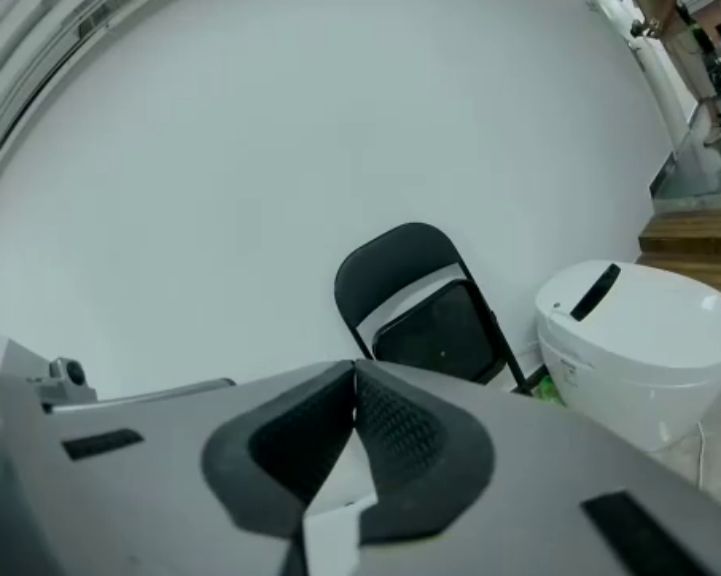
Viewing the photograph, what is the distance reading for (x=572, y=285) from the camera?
693 mm

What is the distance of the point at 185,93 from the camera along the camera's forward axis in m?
0.61

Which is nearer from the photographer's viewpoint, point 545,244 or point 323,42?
point 323,42

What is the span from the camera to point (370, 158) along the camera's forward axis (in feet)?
2.46

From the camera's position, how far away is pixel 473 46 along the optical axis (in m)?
0.70

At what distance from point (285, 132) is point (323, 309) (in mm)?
632

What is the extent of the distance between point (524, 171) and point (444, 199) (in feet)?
1.38

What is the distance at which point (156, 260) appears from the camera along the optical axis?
718 millimetres

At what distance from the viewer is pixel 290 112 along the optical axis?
26.97 inches

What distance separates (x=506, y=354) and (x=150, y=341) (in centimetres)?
136.0

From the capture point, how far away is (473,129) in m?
0.77

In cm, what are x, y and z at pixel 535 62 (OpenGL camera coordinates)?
(92.6, 109.2, -73.9)

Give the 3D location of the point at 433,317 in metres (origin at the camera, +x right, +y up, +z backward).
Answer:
(0.243, -0.101, -0.794)

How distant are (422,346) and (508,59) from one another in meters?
1.35

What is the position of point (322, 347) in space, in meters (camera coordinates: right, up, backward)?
(-0.132, -0.211, -0.842)

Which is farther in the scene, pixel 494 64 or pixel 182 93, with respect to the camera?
pixel 494 64

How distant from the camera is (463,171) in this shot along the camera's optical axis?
79.5 cm

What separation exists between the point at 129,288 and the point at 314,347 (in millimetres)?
763

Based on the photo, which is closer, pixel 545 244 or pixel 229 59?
pixel 229 59

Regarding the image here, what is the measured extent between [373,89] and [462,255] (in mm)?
706

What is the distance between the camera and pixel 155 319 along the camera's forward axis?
0.76m
